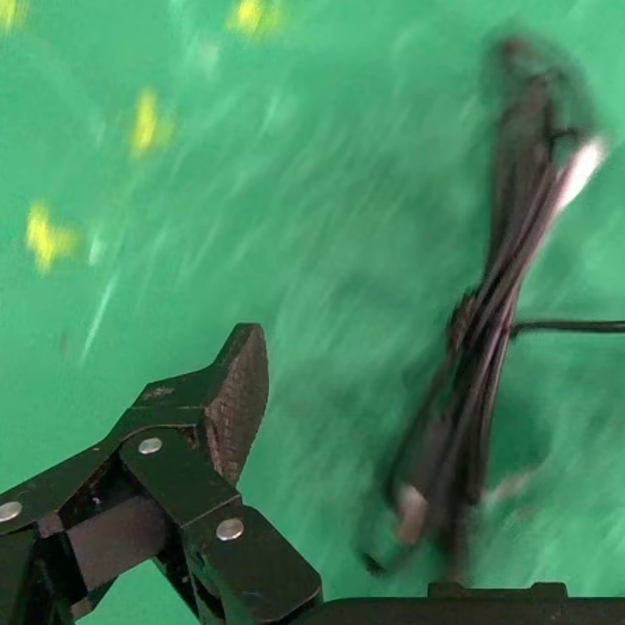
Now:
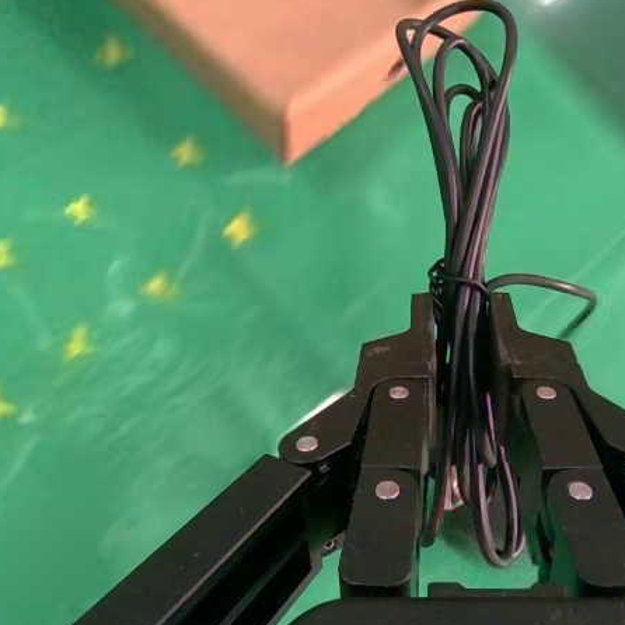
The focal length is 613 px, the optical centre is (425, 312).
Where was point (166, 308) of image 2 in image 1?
[272, 45]
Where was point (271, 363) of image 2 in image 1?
[461, 107]
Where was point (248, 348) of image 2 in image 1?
[418, 87]
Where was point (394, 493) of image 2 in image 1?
on the gripper
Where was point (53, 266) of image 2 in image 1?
[89, 12]
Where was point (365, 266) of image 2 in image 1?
out of view
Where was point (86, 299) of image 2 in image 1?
[146, 53]
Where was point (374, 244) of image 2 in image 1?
out of view
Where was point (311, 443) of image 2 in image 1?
on the gripper
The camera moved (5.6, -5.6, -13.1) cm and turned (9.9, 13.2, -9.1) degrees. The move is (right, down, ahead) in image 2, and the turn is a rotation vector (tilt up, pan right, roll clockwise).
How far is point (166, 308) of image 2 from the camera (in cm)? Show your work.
Same point in image 1: (272, 45)
Lens distortion: small
With the camera's turn undone = (272, 45) rotated by (-9.9, -13.2, 9.1) degrees = (164, 116)
Disparity in y = 116 − 308 = -192 px
Pixels from centre = 116 − 312 = -196 px
Depth = (focal length × move down − pixels from centre × move ahead) / disparity = (613 × (-5.6) − (-196) × (-13.1)) / (-192) = (-3432.8 − 2567.6) / (-192) = -6000.4 / (-192) = 31.3 cm
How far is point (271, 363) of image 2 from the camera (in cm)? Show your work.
Same point in image 1: (461, 107)
Lens distortion: small
With the camera's turn undone = (461, 107) rotated by (-9.9, -13.2, 9.1) degrees = (343, 215)
Disparity in y = 215 − 363 = -148 px
Pixels from centre = 215 − 312 = -97 px
Depth = (focal length × move down − pixels from centre × move ahead) / disparity = (613 × (-5.6) − (-97) × (-13.1)) / (-148) = (-3432.8 − 1270.7) / (-148) = -4703.5 / (-148) = 31.8 cm
